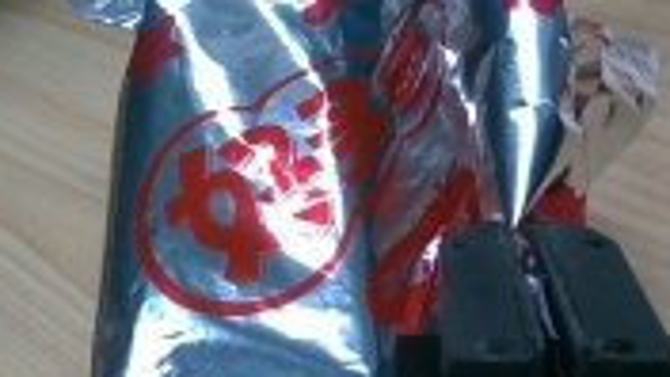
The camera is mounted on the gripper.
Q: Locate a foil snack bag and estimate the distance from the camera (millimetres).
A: (x=295, y=188), 129 mm
